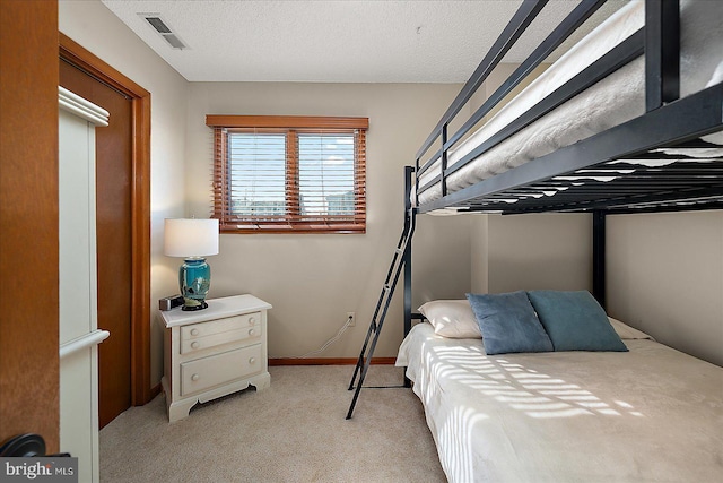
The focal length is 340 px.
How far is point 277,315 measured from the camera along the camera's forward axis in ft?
10.1

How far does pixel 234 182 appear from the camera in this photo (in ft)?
9.94

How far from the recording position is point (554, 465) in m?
1.00

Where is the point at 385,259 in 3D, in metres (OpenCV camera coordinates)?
(0.22, 0.17, 3.10)

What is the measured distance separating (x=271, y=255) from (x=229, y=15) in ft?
5.95

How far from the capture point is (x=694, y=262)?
1977 millimetres

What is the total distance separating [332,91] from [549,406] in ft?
9.31

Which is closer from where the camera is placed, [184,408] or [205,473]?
[205,473]

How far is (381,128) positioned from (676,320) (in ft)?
8.31

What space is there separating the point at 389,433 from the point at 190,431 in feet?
4.00

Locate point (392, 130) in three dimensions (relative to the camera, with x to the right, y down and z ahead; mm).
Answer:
(284, -1013, 3078)

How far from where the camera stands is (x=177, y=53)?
100 inches

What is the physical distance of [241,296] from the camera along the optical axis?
9.53 ft

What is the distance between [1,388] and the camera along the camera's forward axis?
358 millimetres

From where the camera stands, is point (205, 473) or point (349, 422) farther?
point (349, 422)

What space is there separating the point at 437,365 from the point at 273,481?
0.99 metres

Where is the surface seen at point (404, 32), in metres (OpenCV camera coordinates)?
(0.30, -1.42, 2.28)

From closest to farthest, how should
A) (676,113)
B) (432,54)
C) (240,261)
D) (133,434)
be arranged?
(676,113), (133,434), (432,54), (240,261)

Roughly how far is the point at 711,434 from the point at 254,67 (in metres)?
3.32

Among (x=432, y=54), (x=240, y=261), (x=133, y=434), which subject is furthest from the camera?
(x=240, y=261)

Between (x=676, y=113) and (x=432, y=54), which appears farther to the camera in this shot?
(x=432, y=54)

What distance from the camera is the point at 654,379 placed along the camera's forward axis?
151 centimetres

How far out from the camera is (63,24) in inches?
68.3
